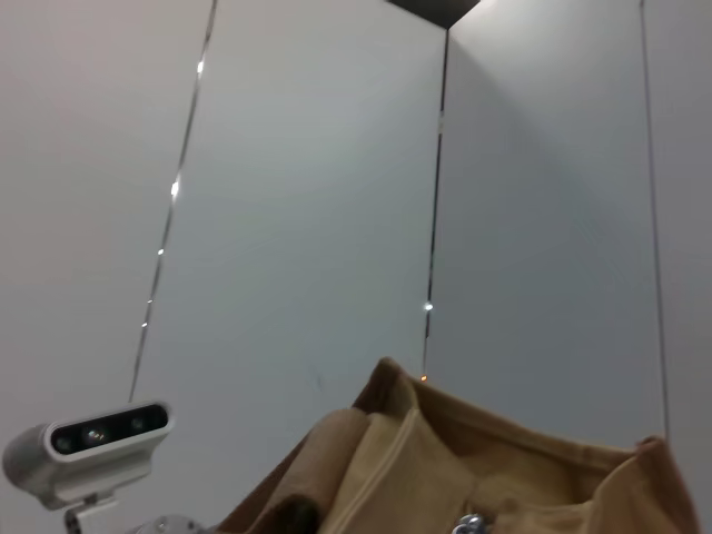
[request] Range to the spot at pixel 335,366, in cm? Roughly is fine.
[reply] Approximately 90 cm.
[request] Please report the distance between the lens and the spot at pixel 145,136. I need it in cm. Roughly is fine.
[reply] It's roughly 85 cm from the lens.
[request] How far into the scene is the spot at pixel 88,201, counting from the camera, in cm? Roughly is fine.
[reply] Somewhere near 80 cm.
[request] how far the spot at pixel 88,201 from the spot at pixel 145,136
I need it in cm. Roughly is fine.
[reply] Best guess: 11 cm.
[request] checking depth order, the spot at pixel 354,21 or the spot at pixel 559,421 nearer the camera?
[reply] The spot at pixel 559,421, by the look of it.
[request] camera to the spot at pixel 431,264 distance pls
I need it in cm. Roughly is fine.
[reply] Depth: 102 cm.
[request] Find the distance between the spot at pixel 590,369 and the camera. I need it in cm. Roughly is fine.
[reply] It's 73 cm away.
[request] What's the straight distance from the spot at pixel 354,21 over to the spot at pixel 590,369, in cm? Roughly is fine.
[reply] My estimate is 63 cm.
